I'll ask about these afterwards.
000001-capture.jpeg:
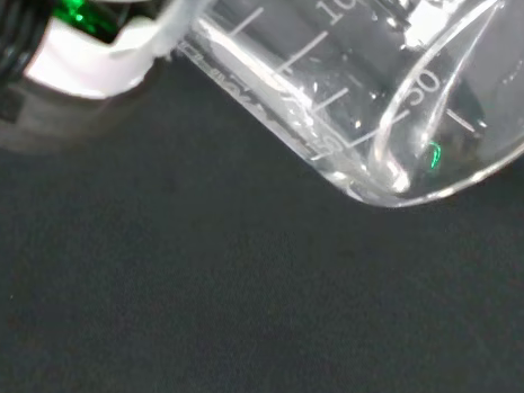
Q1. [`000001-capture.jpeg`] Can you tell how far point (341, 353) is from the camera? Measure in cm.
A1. 23.5

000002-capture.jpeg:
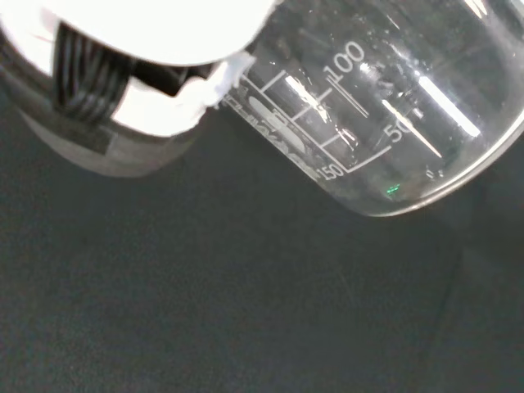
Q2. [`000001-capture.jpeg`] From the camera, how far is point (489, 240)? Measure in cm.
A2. 25.5

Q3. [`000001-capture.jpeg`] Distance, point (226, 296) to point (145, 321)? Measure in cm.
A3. 2.8

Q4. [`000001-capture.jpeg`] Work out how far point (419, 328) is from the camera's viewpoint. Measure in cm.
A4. 24.2

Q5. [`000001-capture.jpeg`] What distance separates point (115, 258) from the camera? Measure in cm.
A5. 22.9

